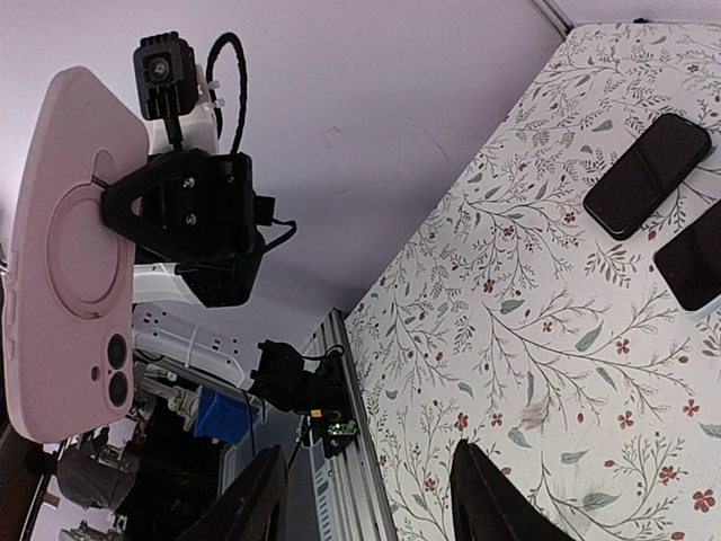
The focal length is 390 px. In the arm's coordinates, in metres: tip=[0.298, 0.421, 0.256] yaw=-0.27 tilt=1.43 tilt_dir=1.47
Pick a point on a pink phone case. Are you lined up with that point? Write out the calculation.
Pink phone case: at (69, 278)
Spot straight below the gripper: (636, 509)
Error right in the picture: about -0.051 m
Error up in the picture: about 0.049 m
Picture right, in the arm's axes = (cos(yaw), sin(yaw)) = (cos(-0.27), sin(-0.27)) = (0.964, -0.267)
Picture up, in the arm's axes = (-sin(yaw), cos(yaw)) = (0.267, 0.964)
Move = error right * picture right + error up * picture up = -0.051 * (0.964, -0.267) + 0.049 * (0.267, 0.964) = (-0.036, 0.061) m
Target = tip + move = (0.298, 0.421) + (-0.036, 0.061) = (0.262, 0.482) m
Distance to move = sqrt((-0.036)^2 + 0.061^2) = 0.071 m
Lined up (within 0.02 m)? 0.071 >= 0.02, so no
